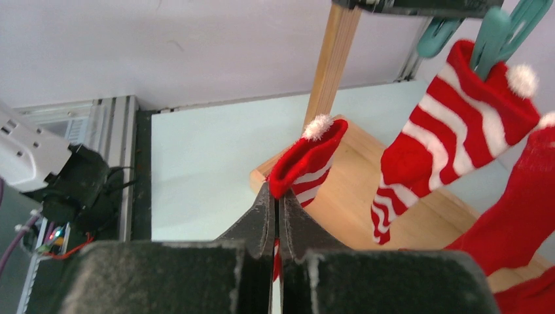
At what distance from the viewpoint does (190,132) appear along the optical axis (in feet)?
1.953

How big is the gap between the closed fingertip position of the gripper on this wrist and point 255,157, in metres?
0.418

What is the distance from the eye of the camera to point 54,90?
23.42 inches

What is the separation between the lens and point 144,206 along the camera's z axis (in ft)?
1.599

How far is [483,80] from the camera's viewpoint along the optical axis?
0.562 feet

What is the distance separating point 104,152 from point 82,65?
0.627 feet

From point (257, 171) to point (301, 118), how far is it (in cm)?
21.8

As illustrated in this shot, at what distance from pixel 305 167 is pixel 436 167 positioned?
148 mm

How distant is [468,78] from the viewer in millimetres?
173

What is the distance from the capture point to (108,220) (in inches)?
17.40

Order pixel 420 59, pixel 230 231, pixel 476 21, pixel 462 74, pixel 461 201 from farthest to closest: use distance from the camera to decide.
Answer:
1. pixel 420 59
2. pixel 476 21
3. pixel 461 201
4. pixel 462 74
5. pixel 230 231

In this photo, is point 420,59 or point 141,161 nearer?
point 141,161

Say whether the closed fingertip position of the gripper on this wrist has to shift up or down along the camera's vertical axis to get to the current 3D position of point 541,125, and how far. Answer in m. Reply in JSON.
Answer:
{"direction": "up", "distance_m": 0.033}

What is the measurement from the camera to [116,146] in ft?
1.825

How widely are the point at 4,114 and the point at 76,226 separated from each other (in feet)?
0.627

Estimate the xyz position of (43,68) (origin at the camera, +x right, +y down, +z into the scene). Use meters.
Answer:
(-0.469, -0.176, 0.554)

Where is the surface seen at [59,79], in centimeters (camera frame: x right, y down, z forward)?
(-45.8, -16.2, 58.1)

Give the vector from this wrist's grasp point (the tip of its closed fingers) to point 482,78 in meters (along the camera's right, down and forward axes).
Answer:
(0.126, -0.065, 0.022)

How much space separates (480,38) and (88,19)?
2.000 ft

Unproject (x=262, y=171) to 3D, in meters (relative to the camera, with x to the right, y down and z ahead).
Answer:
(-0.029, 0.024, 0.481)

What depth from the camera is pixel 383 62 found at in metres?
0.773

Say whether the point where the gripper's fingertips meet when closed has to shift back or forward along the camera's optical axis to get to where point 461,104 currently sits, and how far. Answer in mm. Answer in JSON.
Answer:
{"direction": "forward", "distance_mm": 41}

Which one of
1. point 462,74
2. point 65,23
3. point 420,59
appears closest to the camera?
point 462,74

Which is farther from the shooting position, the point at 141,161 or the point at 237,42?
the point at 237,42

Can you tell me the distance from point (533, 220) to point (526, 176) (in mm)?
32

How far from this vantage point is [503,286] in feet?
1.401

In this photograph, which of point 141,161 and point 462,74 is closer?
point 462,74
